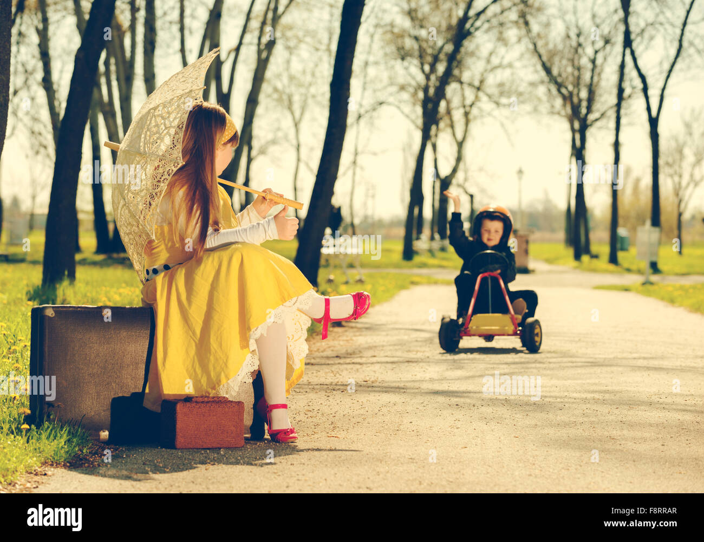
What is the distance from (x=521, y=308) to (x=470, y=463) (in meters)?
4.65

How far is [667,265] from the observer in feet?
103

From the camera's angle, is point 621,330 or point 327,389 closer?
point 327,389

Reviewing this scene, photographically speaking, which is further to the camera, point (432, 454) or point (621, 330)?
point (621, 330)

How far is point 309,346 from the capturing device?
8.60 meters

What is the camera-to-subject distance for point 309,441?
14.4 ft

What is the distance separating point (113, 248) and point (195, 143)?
67.1ft

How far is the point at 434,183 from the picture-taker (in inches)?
1682

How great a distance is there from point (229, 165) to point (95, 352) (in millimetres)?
14812

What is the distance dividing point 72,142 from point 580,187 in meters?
22.7

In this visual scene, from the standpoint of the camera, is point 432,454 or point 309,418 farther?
point 309,418

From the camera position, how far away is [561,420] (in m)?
4.92

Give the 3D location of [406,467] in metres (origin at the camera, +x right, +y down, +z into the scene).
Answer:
(0.25, 0.92, 3.81)

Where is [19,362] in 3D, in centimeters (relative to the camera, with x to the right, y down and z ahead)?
(-245, 67, 600)

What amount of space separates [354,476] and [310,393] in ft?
7.38

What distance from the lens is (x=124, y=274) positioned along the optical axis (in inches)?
585

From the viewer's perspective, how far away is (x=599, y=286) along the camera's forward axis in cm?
1855

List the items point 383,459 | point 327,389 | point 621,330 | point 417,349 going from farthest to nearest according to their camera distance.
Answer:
point 621,330 > point 417,349 > point 327,389 > point 383,459

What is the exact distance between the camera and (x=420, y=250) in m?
37.7

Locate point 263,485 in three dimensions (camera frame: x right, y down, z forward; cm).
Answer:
(-38, 91, 346)

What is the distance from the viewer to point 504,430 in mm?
4676

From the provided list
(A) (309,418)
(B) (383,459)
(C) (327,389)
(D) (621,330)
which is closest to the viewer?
(B) (383,459)

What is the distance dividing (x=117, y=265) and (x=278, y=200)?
15.4 metres
